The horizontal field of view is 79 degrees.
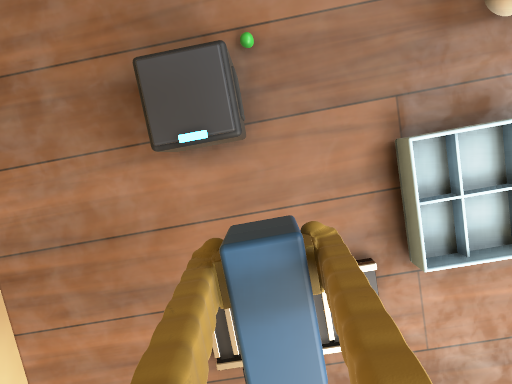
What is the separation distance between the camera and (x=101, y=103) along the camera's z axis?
415 millimetres

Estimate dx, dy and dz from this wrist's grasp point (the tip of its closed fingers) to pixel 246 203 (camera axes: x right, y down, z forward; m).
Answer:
(-0.021, -0.033, 0.199)

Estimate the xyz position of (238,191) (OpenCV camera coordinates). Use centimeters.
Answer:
(-2.4, -0.1, 42.5)

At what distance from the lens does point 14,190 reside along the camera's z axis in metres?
0.43

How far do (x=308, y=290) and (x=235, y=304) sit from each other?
0.143 ft

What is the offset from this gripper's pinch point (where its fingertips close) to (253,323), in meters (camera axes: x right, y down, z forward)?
(-0.010, 0.029, -0.044)

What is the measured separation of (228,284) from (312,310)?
52mm

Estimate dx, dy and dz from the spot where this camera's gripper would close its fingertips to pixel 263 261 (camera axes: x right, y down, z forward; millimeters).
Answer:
(-4, -9, -49)

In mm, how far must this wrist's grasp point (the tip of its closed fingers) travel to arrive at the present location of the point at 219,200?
211

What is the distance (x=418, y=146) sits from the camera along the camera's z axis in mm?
404

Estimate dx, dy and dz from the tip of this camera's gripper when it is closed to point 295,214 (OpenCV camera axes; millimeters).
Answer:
(46, -18, 199)

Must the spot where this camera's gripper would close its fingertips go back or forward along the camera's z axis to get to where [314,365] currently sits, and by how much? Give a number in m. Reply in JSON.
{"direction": "back", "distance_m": 0.041}

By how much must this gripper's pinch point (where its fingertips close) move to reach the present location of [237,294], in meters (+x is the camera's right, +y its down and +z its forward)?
(-0.019, 0.011, -0.046)

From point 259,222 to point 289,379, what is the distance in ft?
0.33

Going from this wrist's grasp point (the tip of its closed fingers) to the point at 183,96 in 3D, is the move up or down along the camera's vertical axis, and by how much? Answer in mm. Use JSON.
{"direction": "up", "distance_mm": 146}

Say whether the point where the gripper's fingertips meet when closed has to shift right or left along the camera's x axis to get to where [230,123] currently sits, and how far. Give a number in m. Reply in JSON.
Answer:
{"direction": "left", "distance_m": 0.034}

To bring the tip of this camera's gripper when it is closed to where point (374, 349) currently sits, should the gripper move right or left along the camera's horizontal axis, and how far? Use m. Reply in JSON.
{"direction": "right", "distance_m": 0.028}

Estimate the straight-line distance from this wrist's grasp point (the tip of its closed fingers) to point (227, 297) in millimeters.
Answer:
45

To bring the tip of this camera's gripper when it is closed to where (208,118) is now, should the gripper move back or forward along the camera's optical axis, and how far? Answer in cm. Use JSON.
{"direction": "forward", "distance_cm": 9.1}

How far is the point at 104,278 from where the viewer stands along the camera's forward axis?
0.45 m
